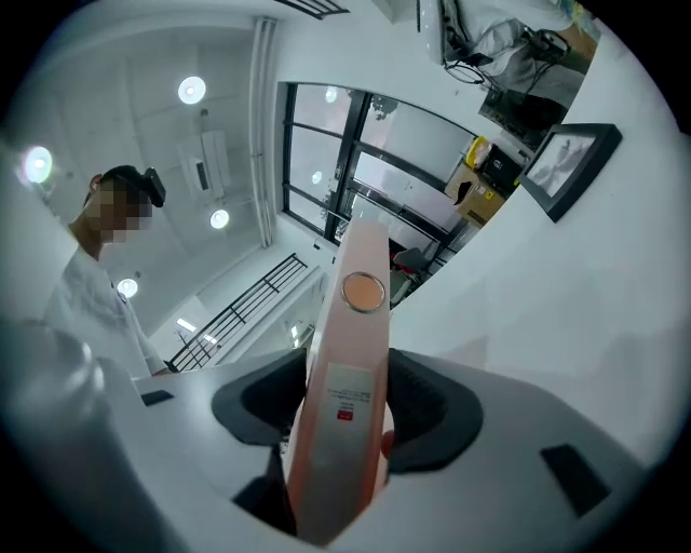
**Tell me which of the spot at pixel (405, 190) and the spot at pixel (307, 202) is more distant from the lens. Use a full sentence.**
Measured from the camera, the farther of the spot at pixel (405, 190) and the spot at pixel (307, 202) is the spot at pixel (307, 202).

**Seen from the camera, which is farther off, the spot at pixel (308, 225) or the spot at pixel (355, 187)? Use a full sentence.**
In terms of distance to the camera, between the spot at pixel (308, 225) and the spot at pixel (355, 187) the larger belongs to the spot at pixel (308, 225).

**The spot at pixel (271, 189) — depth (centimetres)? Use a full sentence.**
In camera coordinates, the spot at pixel (271, 189) has a depth of 407 cm.

